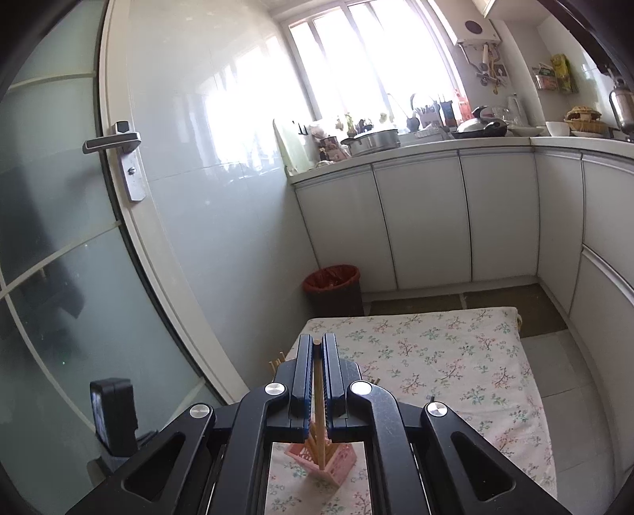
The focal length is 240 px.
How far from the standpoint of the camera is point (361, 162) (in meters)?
0.981

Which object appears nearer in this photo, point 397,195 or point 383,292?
point 397,195

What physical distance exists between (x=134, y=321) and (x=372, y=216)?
101.5 centimetres

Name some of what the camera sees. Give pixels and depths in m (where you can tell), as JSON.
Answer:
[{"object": "single wooden chopstick", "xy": [318, 412]}, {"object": "frosted glass door", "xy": [60, 222]}, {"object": "pink perforated holder", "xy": [341, 468], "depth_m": 0.296}]

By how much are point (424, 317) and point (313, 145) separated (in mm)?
1284

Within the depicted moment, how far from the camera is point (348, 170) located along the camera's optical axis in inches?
40.22

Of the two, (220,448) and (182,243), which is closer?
(220,448)

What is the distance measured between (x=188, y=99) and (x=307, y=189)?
70.8 cm

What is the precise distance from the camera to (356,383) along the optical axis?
8.1 centimetres

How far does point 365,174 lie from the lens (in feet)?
3.300

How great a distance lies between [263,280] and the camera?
0.882m

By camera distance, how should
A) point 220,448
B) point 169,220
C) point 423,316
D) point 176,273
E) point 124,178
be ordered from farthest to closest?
point 423,316, point 169,220, point 176,273, point 124,178, point 220,448

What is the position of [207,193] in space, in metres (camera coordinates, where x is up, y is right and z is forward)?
(0.259, -0.337, 0.654)

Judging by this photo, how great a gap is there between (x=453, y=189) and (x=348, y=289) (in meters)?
0.648

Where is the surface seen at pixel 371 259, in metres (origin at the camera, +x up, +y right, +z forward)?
(0.096, 0.267, 1.196)

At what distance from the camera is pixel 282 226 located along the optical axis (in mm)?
1031

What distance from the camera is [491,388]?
35.8 cm

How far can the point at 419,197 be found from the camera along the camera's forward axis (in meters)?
0.972
